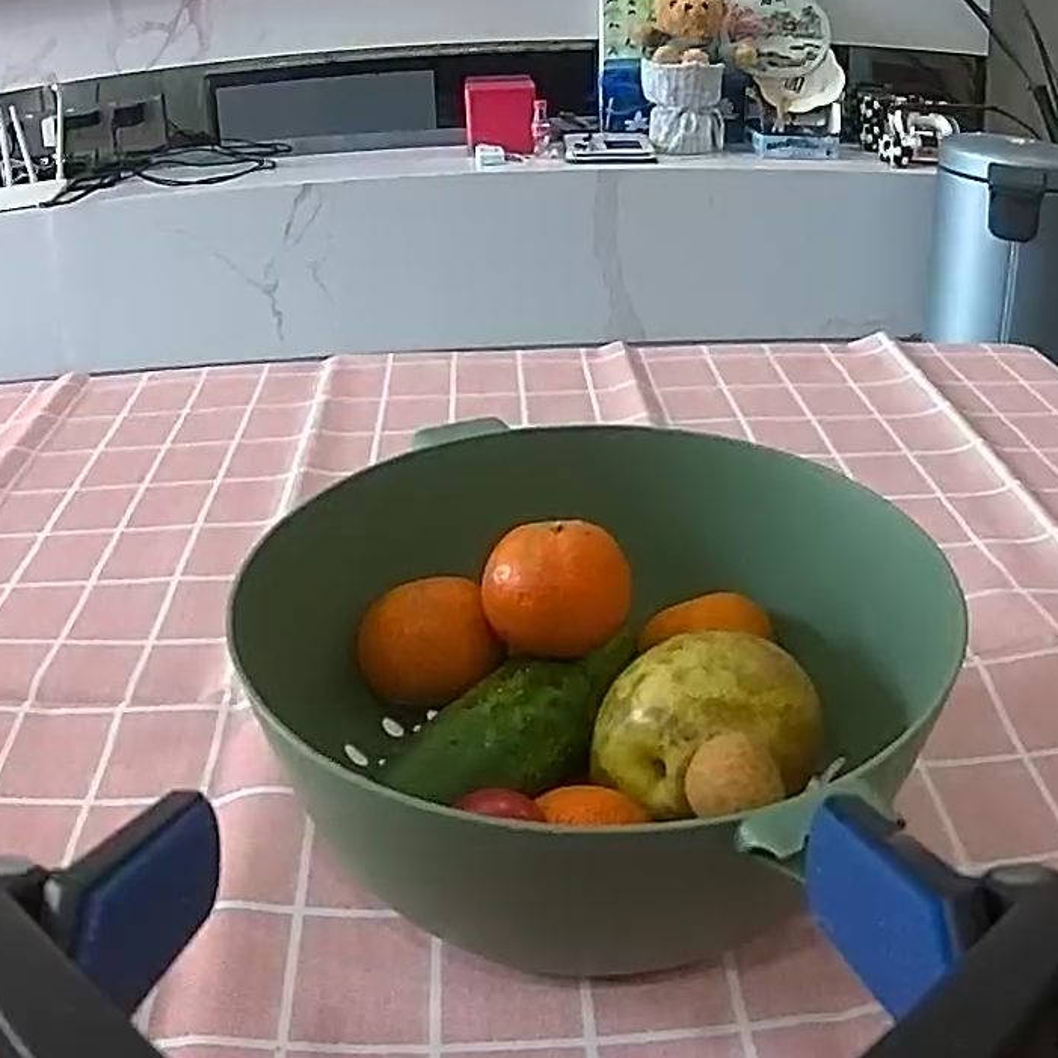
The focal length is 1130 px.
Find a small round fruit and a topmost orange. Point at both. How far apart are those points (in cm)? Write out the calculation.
Small round fruit: pixel (735, 775), depth ~ 25.5 cm
Topmost orange: pixel (554, 586), depth ~ 31.3 cm
Gap in the image plane ~ 5.8 cm
Depth gap = 31.3 - 25.5 = 5.8 cm
Total distance = sqrt(gap in the image plane**2 + depth gap**2) = sqrt(5.8**2 + 5.8**2) = 8.2 cm
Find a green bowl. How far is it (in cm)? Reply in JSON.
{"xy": [898, 613], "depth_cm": 31.5}
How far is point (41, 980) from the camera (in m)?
0.071
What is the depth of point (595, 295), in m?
1.824
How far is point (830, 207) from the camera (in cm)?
176.1
